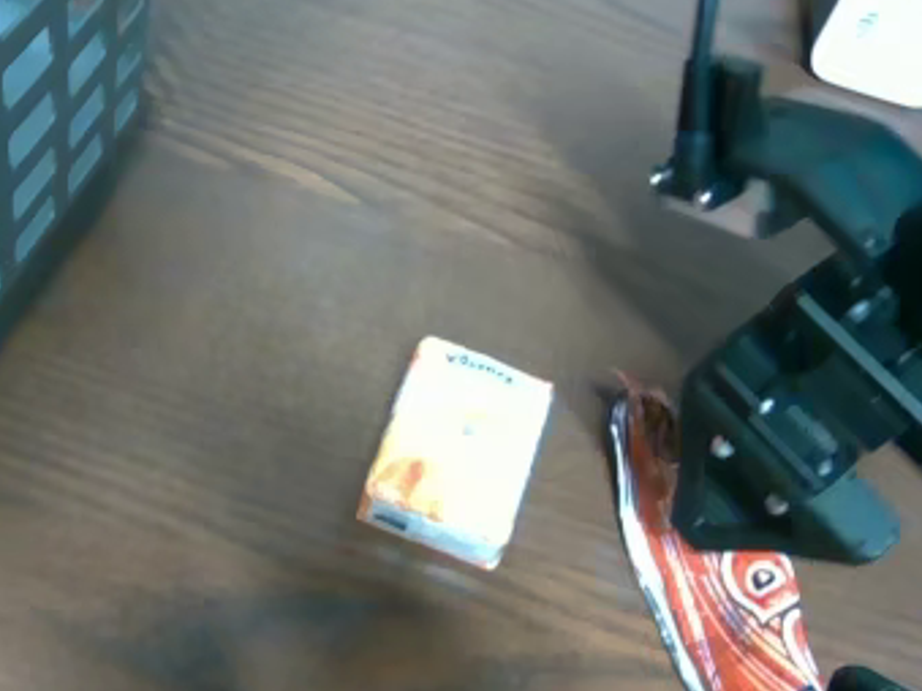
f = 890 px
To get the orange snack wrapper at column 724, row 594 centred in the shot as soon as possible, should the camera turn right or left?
right
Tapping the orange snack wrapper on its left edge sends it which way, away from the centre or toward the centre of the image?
away from the centre
